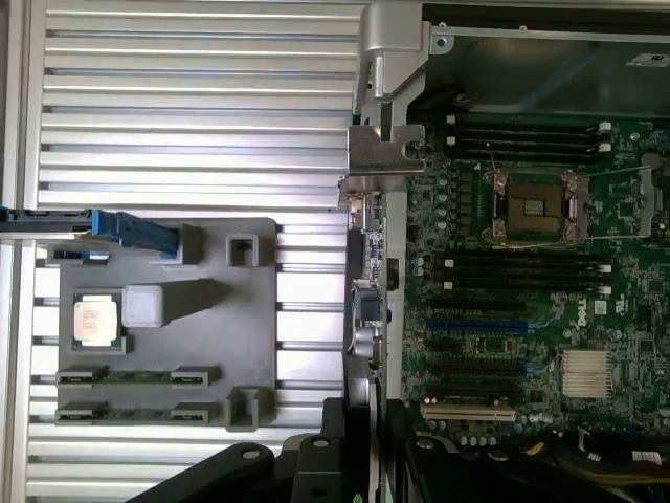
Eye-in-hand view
depth to pixel [553, 275] = 39.6 centimeters.
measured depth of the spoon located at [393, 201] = Not in the image.
the motherboard located at [523, 304] distance from lens = 39.0 centimeters.
